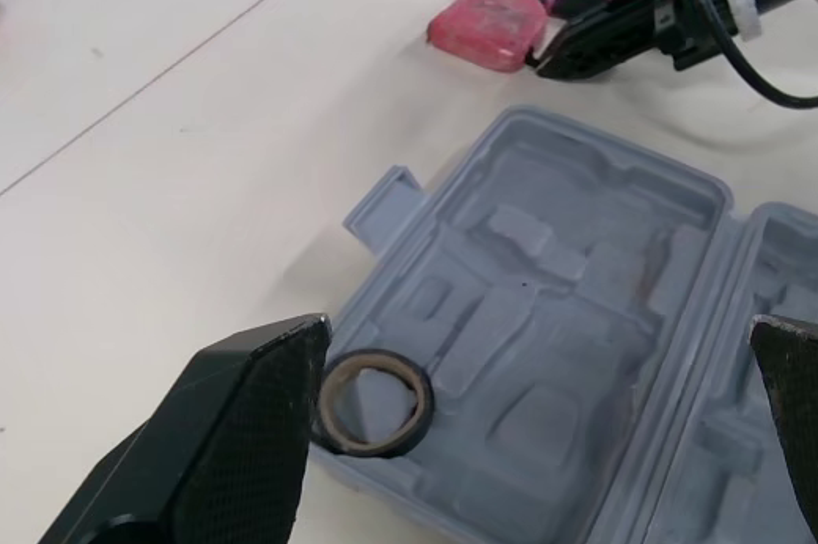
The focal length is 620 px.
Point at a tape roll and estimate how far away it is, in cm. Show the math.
Position in the image: (332, 434)
Edges: (366, 456), (386, 351)
Size in pixels = √((386 - 366)² + (456 - 351)²) = 107 px
Real size ≈ 4.0 cm
Distance = focal length × real size / size in pixels = 620 × 4.0 / 107 = 23.2 cm
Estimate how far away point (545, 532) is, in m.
0.21
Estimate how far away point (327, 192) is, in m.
0.29
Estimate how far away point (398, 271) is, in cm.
25.7
